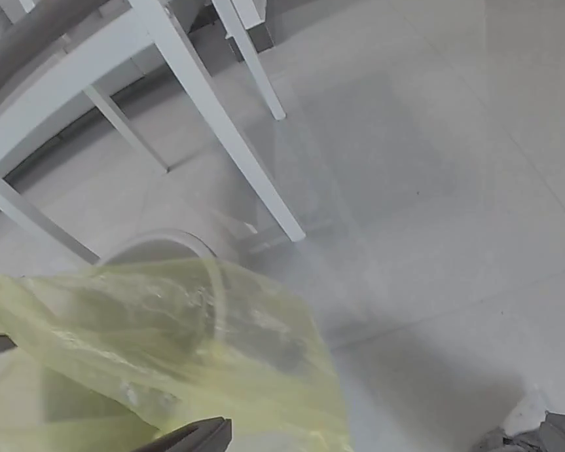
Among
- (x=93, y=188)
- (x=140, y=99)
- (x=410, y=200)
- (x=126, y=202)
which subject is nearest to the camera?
(x=410, y=200)

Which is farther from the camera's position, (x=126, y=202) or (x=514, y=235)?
(x=126, y=202)

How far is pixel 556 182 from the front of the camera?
0.407 meters

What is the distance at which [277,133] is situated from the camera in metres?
0.783

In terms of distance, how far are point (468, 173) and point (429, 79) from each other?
314 mm

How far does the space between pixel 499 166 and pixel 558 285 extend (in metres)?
0.227

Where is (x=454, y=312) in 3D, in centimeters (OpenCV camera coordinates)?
(21.2, 10.9, 37.9)

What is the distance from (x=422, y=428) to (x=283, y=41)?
3.963 ft

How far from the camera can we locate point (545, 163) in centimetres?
43.4

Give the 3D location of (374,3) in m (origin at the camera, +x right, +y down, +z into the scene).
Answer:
(0.286, -0.815, 1.090)

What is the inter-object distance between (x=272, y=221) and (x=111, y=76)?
0.943 meters

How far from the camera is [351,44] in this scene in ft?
3.057

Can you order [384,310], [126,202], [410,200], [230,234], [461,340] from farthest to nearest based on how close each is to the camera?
[126,202], [230,234], [410,200], [384,310], [461,340]

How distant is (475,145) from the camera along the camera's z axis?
0.519 m

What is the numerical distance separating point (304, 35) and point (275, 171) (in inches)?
26.50

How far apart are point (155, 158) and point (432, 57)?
2.391ft

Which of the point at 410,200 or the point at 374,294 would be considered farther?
the point at 410,200

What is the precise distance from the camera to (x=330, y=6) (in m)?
1.221

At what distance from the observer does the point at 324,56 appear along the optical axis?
0.943 m

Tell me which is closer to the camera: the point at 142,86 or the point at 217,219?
the point at 217,219

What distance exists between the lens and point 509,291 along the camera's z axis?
1.175 ft

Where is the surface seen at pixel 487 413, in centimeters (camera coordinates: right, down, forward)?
(21.6, 21.0, 29.3)

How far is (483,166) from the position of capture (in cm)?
48.6
